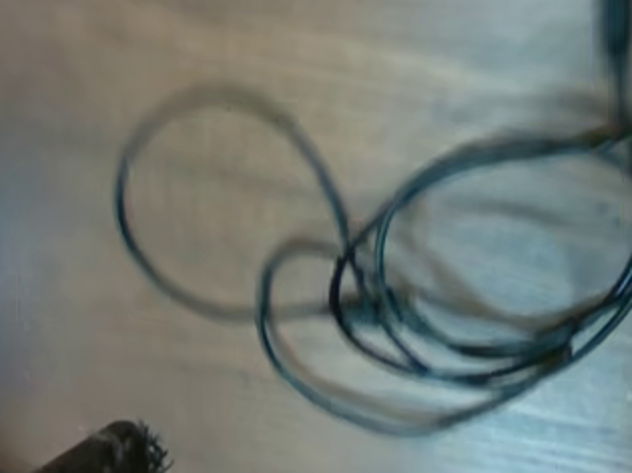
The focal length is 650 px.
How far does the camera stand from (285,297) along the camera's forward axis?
1.180 feet

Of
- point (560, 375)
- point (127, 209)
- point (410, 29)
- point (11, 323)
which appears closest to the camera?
point (410, 29)

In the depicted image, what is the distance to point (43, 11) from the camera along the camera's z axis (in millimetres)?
366

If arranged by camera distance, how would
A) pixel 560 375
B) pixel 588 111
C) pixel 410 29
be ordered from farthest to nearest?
pixel 560 375 → pixel 410 29 → pixel 588 111

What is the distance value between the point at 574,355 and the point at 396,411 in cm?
10.6

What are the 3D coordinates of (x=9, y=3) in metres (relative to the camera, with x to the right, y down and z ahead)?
(-0.161, -0.125, 0.374)

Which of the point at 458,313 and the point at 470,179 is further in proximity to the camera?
the point at 458,313

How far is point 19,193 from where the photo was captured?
425mm

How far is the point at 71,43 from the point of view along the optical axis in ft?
1.195

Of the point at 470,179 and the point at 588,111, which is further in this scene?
the point at 470,179

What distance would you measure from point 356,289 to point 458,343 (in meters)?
0.059

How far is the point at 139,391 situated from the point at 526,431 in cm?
24.9

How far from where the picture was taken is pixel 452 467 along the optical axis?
35.0 centimetres

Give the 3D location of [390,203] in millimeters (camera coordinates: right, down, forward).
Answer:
(36, -16, 311)

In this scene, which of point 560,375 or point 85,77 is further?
point 85,77

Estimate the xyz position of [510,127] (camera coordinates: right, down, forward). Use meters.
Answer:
(0.084, -0.047, 0.271)

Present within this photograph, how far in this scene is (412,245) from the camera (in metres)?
0.313

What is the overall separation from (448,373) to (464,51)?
16.2cm

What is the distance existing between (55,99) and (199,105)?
0.095m

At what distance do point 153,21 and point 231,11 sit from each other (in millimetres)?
46

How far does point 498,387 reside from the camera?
31.9 centimetres

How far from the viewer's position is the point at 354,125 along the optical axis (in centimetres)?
30.5

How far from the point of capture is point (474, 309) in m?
0.310
